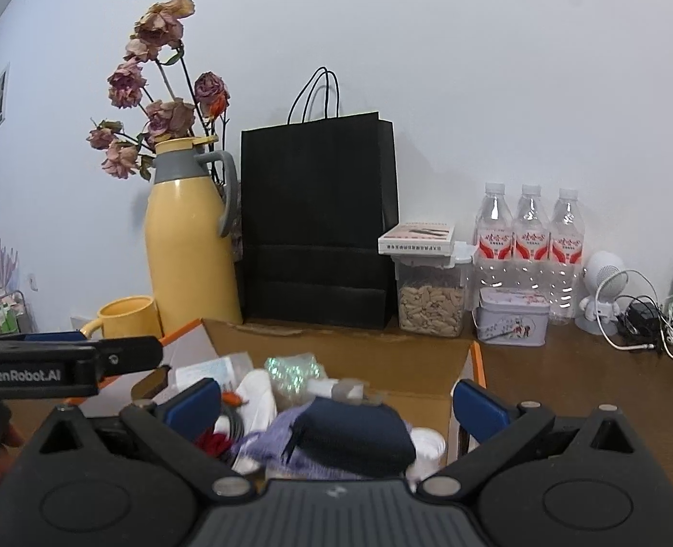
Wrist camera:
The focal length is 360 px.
[request] Need depth of the surface at (377, 298) from the camera. Round it.
[reply] About 53 cm.
[request] Is the surface at (177, 64) less than 130 cm from the camera?
[reply] yes
[request] Which is closer to where the photo was taken from, the surface at (357, 306) or the surface at (187, 60)?
[reply] It's the surface at (357, 306).
[request] Need depth of the surface at (139, 26) from the camera. Round it.
[reply] About 34 cm from the camera.
[request] Check whether the distance from the camera to the surface at (56, 423) is below 4 cm.
[reply] no
[request] Find the distance between the surface at (563, 260) and the surface at (377, 298). Round it.
[reply] I'd say 30 cm.
[request] How far does the surface at (563, 260) lie from the point of view of this shot? Round it.
[reply] About 48 cm from the camera.
